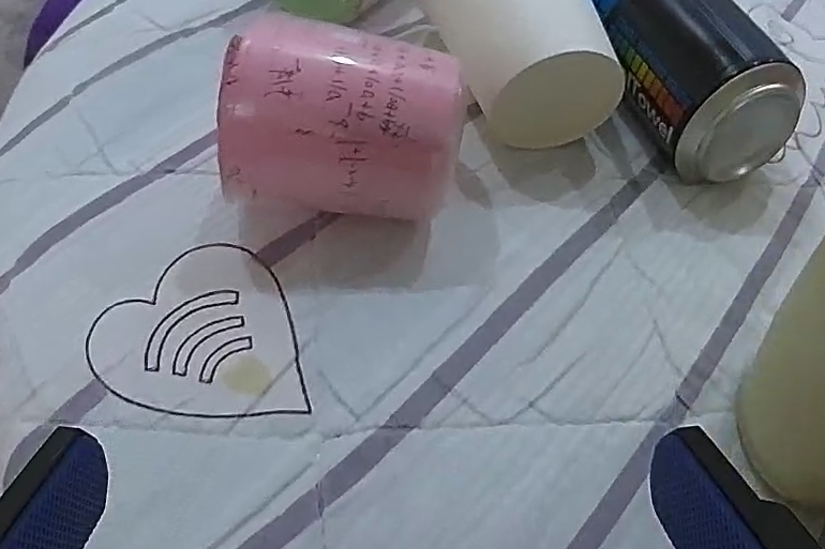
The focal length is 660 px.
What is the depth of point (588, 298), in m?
0.203
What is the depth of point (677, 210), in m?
0.229
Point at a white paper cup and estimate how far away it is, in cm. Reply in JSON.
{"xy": [515, 20], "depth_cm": 21.5}
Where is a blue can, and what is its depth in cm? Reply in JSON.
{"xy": [698, 64], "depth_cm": 20.8}
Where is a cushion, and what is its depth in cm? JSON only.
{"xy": [390, 448], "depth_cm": 17.0}
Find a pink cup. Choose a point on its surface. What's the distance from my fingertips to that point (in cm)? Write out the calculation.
Where the fingertips would meet: at (373, 416), depth ≈ 13.1 cm
Pink cup: at (334, 117), depth ≈ 18.0 cm
Forward = object depth − fingertip depth = 18.0 − 13.1 = 4.9 cm
Right of the fingertips ≈ -1.1 cm
Down from the fingertips ≈ -7.0 cm
Straight-line distance = √(forward² + right² + down²) = √(4.9² + (-1.1)² + (-7.0)²) = 8.6 cm
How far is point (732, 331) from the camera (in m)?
0.196
